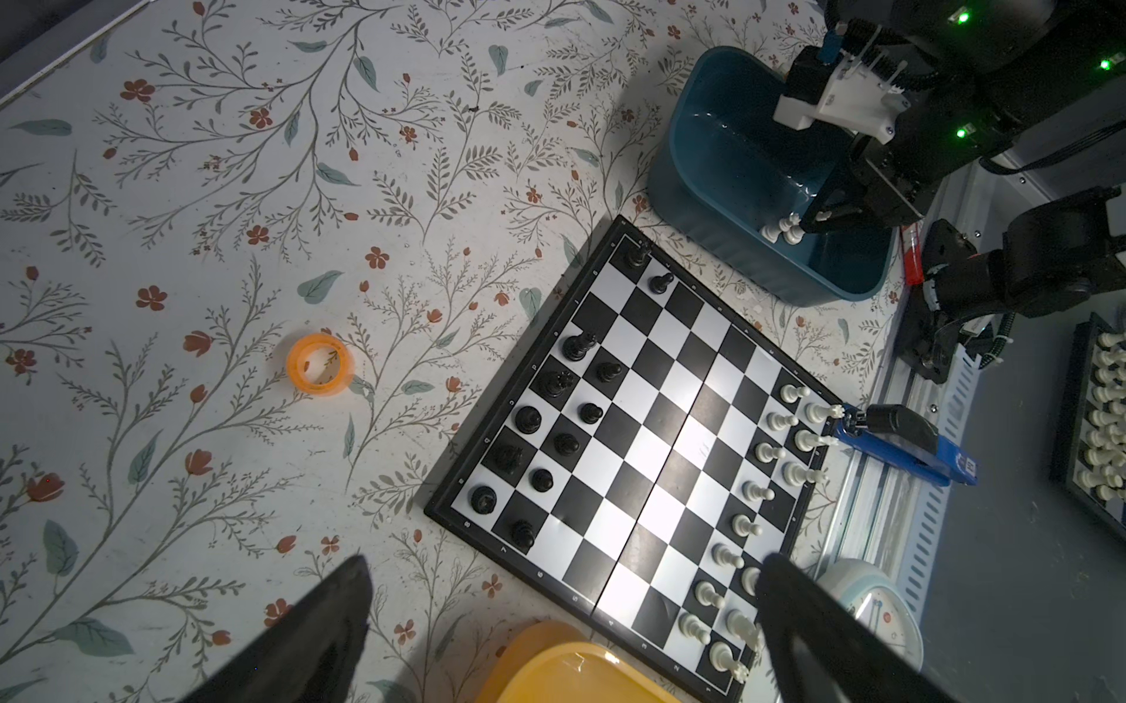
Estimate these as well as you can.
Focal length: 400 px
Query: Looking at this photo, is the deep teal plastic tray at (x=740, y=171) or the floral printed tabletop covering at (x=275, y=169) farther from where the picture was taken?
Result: the deep teal plastic tray
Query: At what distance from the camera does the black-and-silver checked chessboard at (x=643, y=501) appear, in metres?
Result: 0.317 metres
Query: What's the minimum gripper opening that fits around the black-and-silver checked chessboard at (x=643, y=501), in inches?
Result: 11.0 inches
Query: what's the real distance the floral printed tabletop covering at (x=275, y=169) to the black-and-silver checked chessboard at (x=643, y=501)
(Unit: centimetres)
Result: 37.2 centimetres
